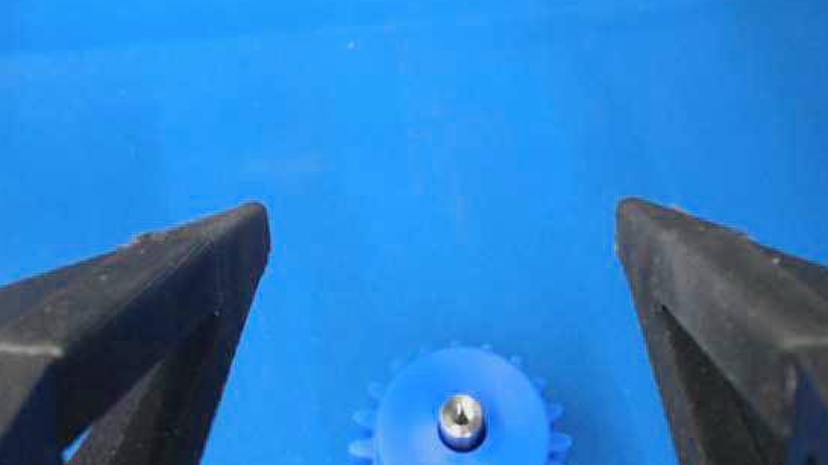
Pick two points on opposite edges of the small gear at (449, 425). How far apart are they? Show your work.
Real size ≈ 5.5 cm
Opposite edges: (358, 425), (555, 425)
Apparent size = 555 - 358 = 197 px
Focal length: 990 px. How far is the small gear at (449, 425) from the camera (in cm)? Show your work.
Distance from the camera = focal length * real size / apparent size = 990 * 5.5 / 197 = 27.6 cm
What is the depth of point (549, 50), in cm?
39.1
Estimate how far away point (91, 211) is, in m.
0.347
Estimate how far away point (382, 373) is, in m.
0.318
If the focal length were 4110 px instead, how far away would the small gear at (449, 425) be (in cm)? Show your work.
Distance from the camera = focal length * real size / apparent size = 4110 * 5.5 / 197 = 114.7 cm
